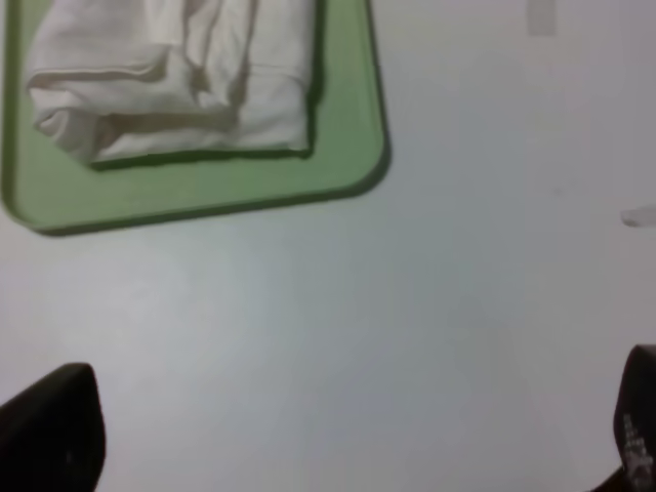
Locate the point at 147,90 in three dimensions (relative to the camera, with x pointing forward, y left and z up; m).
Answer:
(0.391, 0.112, 0.095)

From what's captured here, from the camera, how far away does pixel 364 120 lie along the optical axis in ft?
1.404

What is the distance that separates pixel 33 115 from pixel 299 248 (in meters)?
0.213

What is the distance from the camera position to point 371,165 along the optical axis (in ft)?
1.357

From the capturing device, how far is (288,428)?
38.1cm

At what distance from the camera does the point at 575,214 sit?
0.406m

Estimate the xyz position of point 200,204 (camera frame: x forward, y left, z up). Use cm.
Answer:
(41.9, 8.5, 2.6)

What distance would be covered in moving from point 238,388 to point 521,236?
0.205 m

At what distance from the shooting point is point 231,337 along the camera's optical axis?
39.8 cm

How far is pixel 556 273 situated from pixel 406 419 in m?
0.132

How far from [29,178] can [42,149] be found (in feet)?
0.075

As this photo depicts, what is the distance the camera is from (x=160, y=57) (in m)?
0.394

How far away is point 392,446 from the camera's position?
0.376 metres

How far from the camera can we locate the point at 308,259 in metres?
0.409

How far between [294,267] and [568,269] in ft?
0.572

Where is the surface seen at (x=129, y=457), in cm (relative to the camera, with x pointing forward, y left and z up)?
(38.2, 12.0, -13.0)

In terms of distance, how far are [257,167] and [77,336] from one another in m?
0.160

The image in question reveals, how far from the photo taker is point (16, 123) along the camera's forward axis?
44.4 cm
